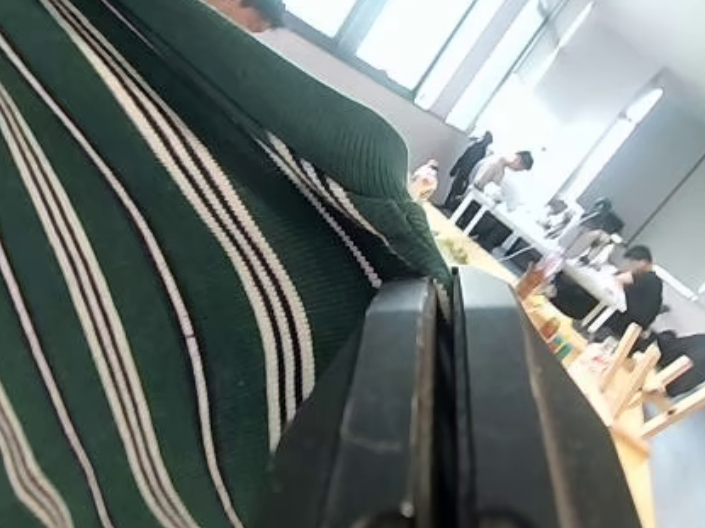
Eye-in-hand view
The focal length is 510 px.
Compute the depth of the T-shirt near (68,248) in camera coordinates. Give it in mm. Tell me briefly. About 132 mm from the camera.
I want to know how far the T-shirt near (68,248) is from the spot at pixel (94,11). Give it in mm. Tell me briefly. Around 53 mm.
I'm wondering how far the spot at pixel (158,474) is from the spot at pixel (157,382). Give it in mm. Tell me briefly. ~26 mm
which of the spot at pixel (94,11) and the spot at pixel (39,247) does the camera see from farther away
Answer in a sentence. It would be the spot at pixel (39,247).
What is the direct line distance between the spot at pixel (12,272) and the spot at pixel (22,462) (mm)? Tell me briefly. Approximately 56 mm.
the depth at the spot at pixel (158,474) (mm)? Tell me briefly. About 136 mm from the camera.
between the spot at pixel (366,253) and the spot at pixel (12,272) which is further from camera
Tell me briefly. the spot at pixel (12,272)
